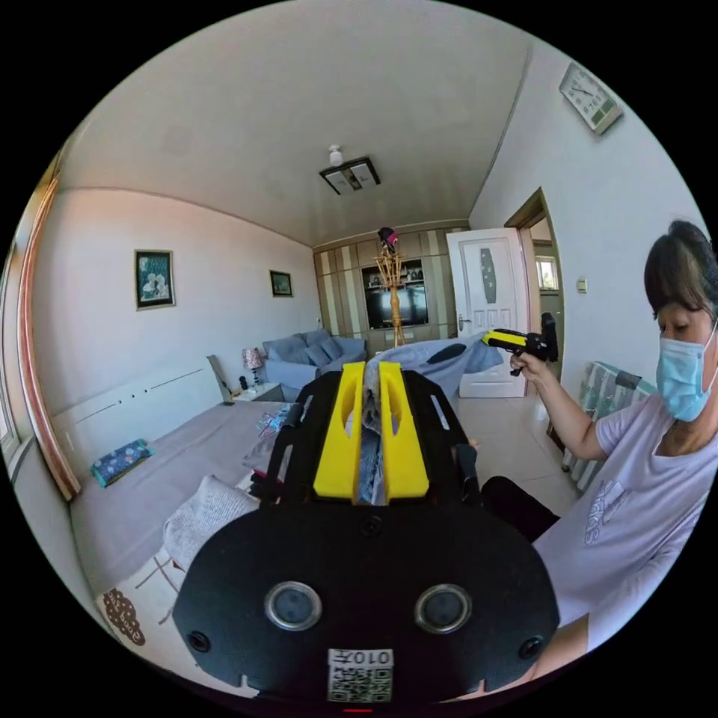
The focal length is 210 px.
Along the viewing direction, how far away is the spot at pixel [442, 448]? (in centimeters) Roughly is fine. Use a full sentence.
The spot at pixel [442, 448] sits 7cm from the camera.
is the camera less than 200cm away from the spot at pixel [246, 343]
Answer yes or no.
no
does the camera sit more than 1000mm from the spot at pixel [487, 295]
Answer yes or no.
yes
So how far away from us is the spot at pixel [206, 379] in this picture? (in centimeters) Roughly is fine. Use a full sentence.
The distance between the lens and the spot at pixel [206, 379] is 203cm.
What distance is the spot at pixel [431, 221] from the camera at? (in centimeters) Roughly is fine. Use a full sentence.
In camera coordinates, the spot at pixel [431, 221] has a depth of 357cm.
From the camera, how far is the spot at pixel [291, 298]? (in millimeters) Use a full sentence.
The spot at pixel [291, 298] is at a depth of 3628mm.
